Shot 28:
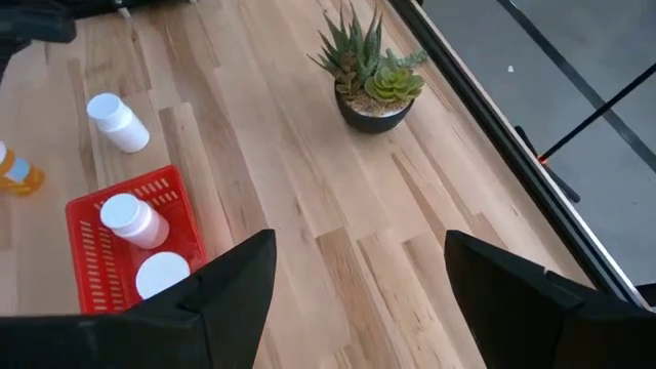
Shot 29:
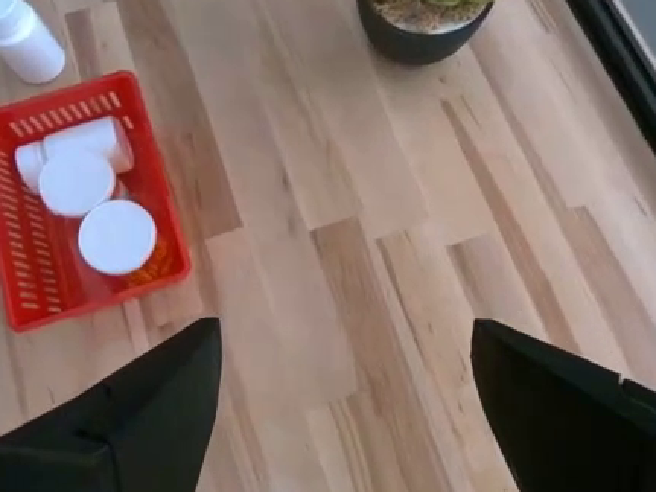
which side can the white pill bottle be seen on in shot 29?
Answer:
Left.
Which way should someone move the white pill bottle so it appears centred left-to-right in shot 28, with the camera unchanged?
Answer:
Right.
